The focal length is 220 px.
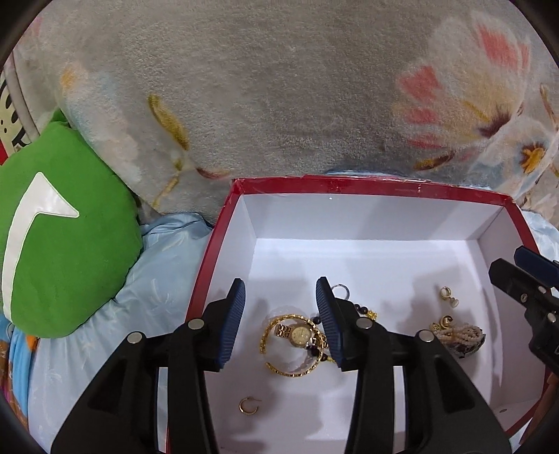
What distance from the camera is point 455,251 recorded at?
0.207 m

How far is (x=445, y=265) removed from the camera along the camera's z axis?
199 mm

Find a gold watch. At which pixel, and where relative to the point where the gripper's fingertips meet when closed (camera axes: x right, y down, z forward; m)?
(297, 334), offset (0.016, 0.060, 0.043)

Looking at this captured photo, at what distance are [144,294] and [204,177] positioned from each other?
160mm

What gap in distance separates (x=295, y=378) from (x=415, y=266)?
175 millimetres

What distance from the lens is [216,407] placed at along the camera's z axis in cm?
13.9

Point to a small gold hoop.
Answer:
(247,406)

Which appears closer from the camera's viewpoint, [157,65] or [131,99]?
[157,65]

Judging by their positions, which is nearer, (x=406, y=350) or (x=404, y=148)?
(x=406, y=350)

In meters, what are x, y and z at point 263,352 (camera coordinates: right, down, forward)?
(-0.015, 0.114, 0.172)

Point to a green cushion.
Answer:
(59,227)

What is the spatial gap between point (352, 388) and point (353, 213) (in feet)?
0.554

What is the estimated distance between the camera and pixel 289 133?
7.74 inches

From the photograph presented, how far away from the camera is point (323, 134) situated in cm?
19.7

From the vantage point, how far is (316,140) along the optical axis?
8.06 inches

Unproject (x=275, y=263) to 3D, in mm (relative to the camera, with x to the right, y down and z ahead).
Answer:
(-4, 40, 233)

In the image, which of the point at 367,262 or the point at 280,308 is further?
the point at 367,262

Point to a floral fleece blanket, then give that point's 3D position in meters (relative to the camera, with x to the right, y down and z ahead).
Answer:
(280, 87), at (0.000, -0.118, 0.155)

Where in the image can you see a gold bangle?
(271, 332)

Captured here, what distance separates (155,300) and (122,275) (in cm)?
8.4

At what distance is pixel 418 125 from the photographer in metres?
0.164

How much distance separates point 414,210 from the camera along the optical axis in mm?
192

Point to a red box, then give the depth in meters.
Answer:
[349, 184], 0.181 meters
